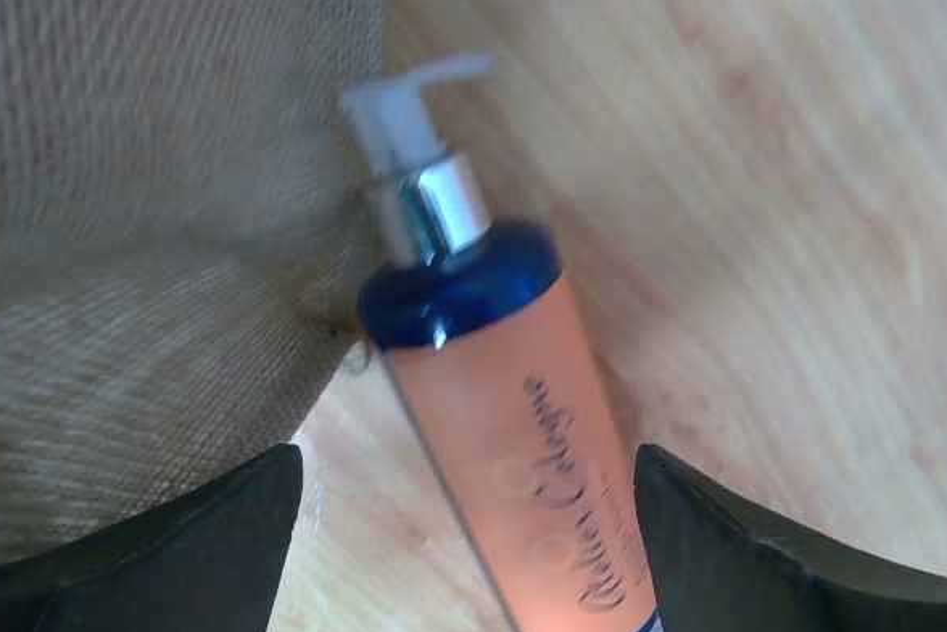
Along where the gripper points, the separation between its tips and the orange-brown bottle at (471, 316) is 1.0 inches.
